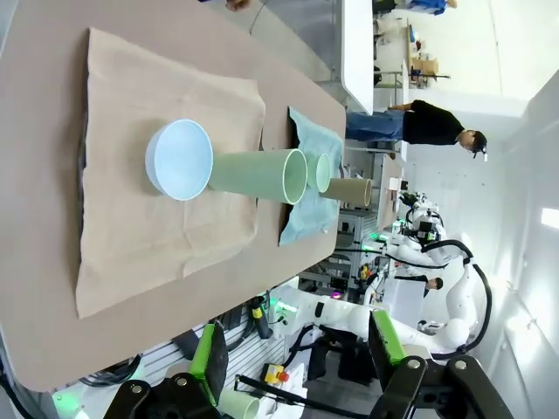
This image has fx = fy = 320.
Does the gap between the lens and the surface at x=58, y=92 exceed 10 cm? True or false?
True

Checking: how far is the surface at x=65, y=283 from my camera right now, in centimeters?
33.2

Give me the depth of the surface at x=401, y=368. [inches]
3.5

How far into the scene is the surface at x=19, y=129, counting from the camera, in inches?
10.1

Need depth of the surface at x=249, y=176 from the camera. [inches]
18.8

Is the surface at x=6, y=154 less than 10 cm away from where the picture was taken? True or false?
False

